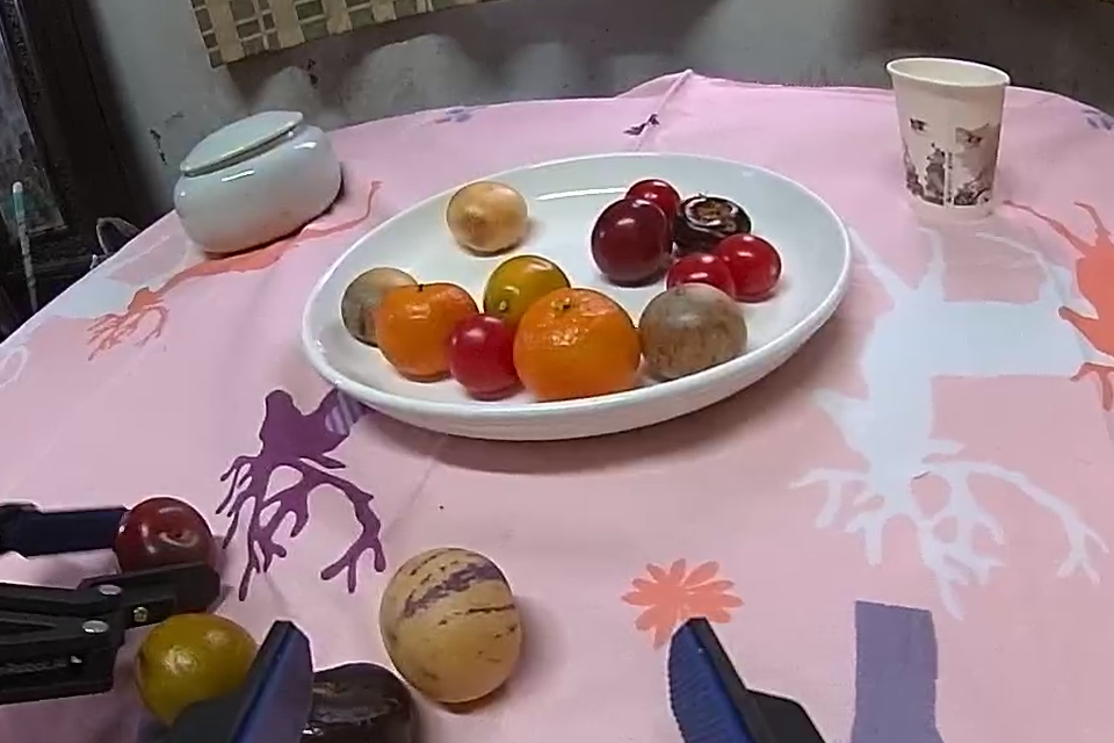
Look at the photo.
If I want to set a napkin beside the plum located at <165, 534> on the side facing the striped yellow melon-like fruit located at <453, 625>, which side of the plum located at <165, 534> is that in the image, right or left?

right

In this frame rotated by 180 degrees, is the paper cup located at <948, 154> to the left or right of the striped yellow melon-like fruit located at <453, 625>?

left

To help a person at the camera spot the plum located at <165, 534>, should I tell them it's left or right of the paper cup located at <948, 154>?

left

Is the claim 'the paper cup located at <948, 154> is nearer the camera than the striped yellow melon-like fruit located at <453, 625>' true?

no

